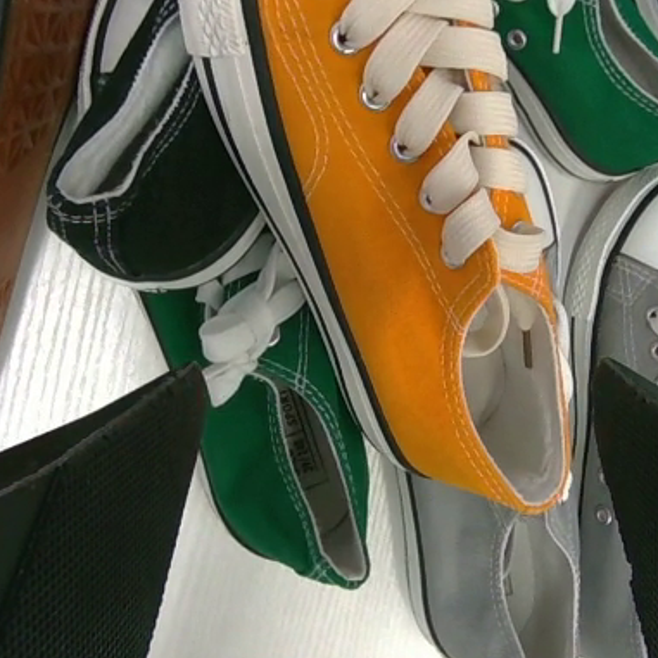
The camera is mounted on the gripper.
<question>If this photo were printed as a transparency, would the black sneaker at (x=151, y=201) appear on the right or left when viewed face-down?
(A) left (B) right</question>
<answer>B</answer>
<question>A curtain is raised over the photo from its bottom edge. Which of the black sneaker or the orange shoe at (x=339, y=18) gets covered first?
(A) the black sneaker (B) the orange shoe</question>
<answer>A</answer>
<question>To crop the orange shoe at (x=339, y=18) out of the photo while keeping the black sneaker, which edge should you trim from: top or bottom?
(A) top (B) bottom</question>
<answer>A</answer>
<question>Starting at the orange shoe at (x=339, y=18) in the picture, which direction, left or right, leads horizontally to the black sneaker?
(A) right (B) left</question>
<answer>B</answer>
